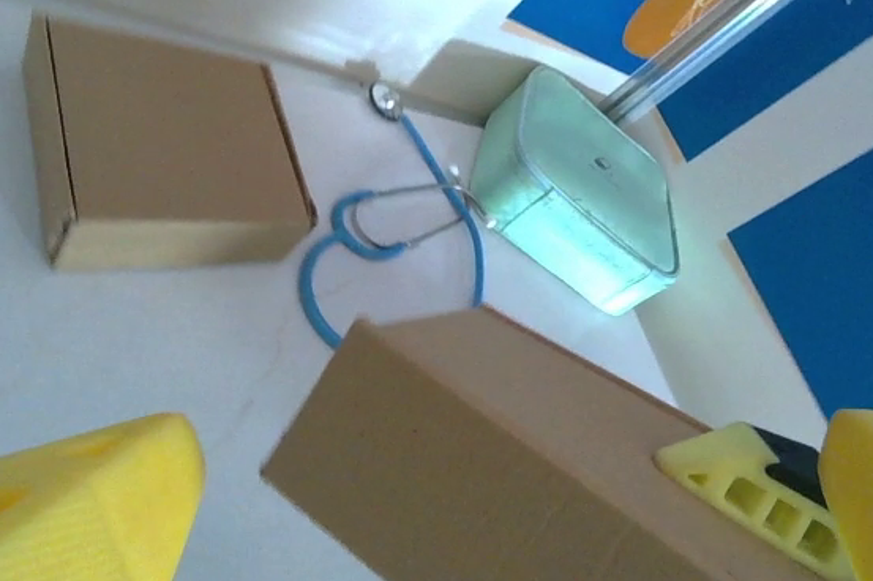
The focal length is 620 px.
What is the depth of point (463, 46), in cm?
70.2
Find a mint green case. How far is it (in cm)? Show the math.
Position in the image: (573, 191)
Endpoints: (489, 116), (672, 282)
Span in pixels = sqrt((672 - 489)**2 + (282 - 116)**2) = 247 px
True span ~ 28.7 cm
Distance = focal length * true span / span in pixels = 620 * 28.7 / 247 = 72.0 cm
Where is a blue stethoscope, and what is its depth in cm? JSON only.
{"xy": [384, 97], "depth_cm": 65.1}
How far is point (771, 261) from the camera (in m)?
0.750
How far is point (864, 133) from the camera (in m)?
0.701
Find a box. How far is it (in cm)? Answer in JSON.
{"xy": [168, 166], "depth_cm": 38.9}
